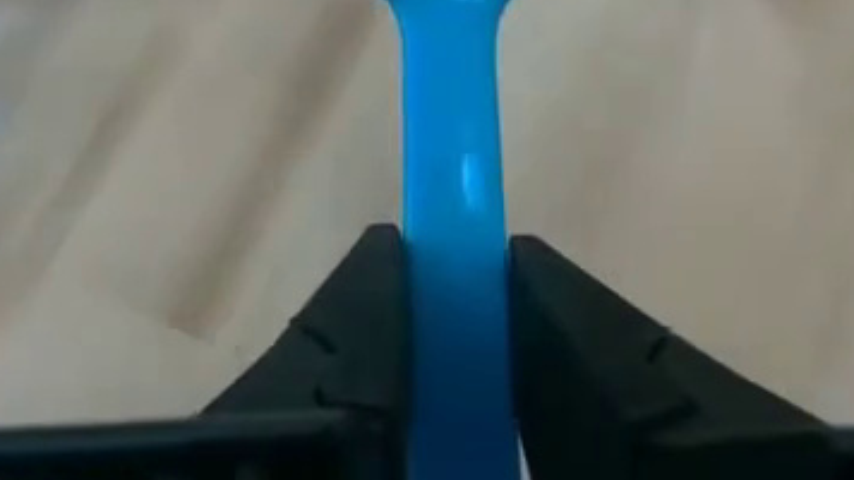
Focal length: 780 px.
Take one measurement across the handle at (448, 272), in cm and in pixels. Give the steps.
True span ≈ 1.2 cm
Edge pixels: (412, 273), (505, 271)
Span in pixels = √((505 - 412)² + (273 - 271)²) = 93 px
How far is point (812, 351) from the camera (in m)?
0.179
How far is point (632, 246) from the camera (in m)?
0.187
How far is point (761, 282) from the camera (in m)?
0.185
